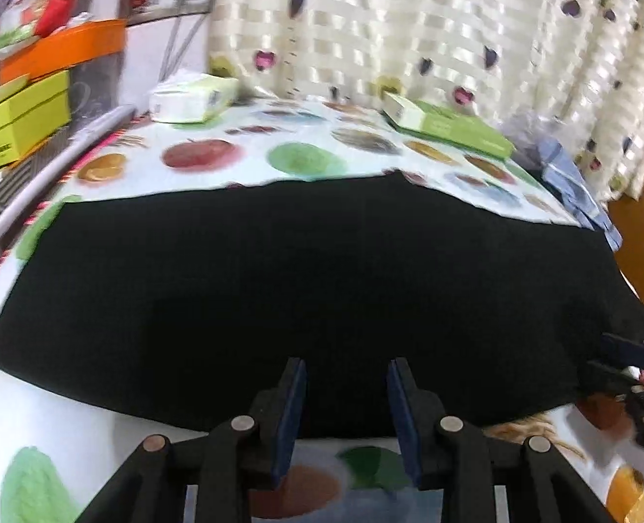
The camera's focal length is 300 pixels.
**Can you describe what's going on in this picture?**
A large piece of black fabric is spread out over a table with a colourful printed cover, and a dark two-fingered gripper reaches in from the bottom edge. Tissue packs sit towards the back, in front of a pale curtain dotted with hearts. On the left there are orange and yellow-green boxes or bins.

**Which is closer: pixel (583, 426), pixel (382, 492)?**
That would be pixel (382, 492).

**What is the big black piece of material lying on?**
A table with a printed tablecloth

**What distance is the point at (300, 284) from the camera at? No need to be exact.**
Somewhere near 17cm.

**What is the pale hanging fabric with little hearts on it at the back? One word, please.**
Curtain

